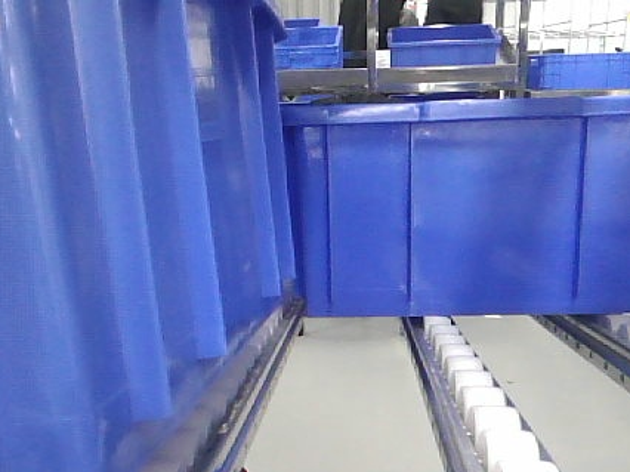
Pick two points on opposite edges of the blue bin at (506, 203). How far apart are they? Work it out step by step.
Real size ≈ 16.7 cm
Edge pixels: (504, 102), (509, 312)
Size in the image = √((509 - 504)² + (312 - 102)²) = 210 px
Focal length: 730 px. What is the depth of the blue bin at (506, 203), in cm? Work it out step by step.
Depth = focal length · real size / size in the image = 730 · 16.7 / 210 = 58.1 cm
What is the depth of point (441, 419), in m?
0.481
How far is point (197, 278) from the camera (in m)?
0.303
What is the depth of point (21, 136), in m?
0.183
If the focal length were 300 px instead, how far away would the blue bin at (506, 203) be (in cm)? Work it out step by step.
Depth = focal length · real size / size in the image = 300 · 16.7 / 210 = 23.9 cm
